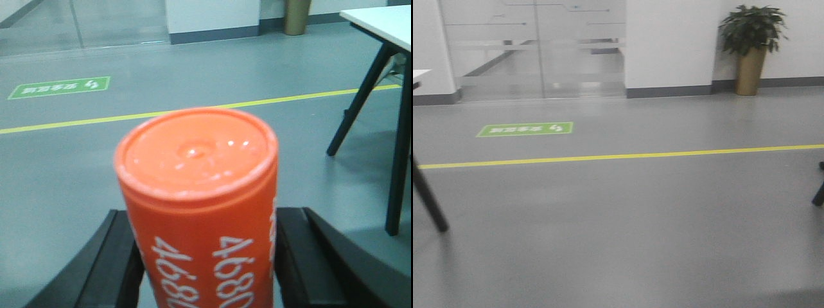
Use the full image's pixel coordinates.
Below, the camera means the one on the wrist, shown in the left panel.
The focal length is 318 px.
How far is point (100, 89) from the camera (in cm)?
251.9
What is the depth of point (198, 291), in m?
0.086
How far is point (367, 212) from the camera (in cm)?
136.4
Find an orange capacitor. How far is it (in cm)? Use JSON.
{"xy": [202, 212], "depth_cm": 7.3}
